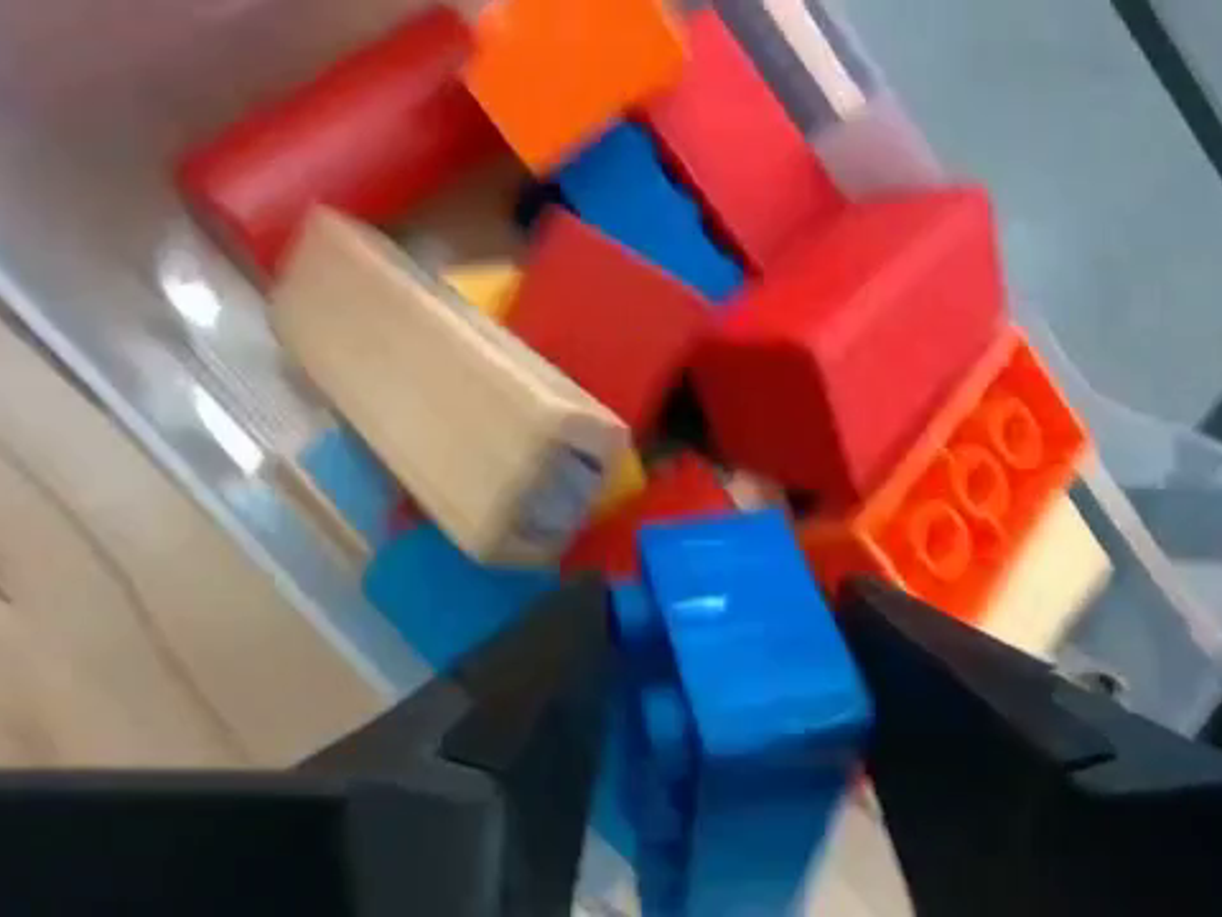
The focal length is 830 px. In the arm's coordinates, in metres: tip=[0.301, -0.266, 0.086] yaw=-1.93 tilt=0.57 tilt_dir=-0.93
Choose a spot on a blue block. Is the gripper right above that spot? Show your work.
Blue block: at (749, 655)
Spot straight below the gripper: (727, 603)
Gap right in the image ≈ -0.005 m, after correcting for the viewing angle (in raw pixels, the point is right of the landing spot)
Gap up in the image ≈ -0.004 m
Image right, in the arm's axes = (cos(yaw), sin(yaw)) = (cos(-1.93), sin(-1.93)) = (-0.352, -0.936)
Image up, in the arm's axes = (-sin(yaw), cos(yaw)) = (0.936, -0.352)
Move = gap right · image right + gap up · image up = -0.005 · (-0.352, -0.936) + (-0.004) · (0.936, -0.352) = (-0.002, 0.006) m
Goal = tip + move = (0.301, -0.266) + (-0.002, 0.006) = (0.299, -0.260) m
Length of the move = √((-0.002)² + 0.006²) = 0.006 m
Lined up (within 0.02 m)? 0.006 < 0.02, so yes
